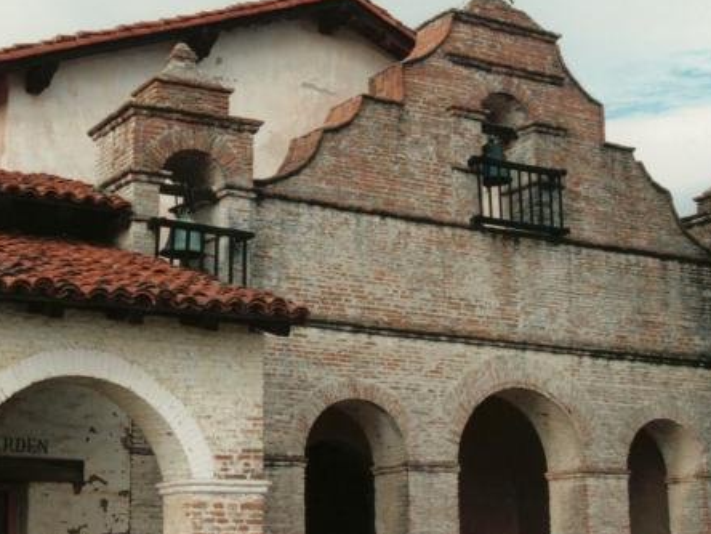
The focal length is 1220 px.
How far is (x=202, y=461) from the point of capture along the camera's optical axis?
38.1 ft

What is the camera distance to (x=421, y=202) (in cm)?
1645

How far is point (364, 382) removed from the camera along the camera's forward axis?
50.1 feet

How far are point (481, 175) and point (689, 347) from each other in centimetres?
422

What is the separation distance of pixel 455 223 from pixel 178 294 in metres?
6.10

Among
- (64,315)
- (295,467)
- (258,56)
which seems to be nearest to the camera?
(64,315)

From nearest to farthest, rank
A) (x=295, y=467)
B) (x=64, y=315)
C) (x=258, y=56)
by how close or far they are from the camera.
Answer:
1. (x=64, y=315)
2. (x=295, y=467)
3. (x=258, y=56)

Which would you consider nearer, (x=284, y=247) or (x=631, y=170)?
(x=284, y=247)

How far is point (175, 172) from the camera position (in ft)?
50.6

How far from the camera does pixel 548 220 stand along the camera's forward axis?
17.7 meters

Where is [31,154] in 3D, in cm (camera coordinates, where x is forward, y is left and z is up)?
(1583, 424, 147)

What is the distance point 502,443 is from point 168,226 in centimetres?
790

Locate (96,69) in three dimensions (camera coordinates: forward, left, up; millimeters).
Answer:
(16632, 3538, 2698)

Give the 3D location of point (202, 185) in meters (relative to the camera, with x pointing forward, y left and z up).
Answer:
(15.14, 1.90, 1.02)

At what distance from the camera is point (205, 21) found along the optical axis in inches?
680

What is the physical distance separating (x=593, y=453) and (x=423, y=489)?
2825 mm

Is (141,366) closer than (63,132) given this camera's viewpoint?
Yes

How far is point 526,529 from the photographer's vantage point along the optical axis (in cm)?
1939

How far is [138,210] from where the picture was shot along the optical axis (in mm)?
14061

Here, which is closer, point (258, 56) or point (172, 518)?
point (172, 518)

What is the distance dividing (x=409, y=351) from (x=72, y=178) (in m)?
4.99

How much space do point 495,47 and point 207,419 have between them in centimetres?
839

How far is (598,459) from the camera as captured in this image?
1693 centimetres
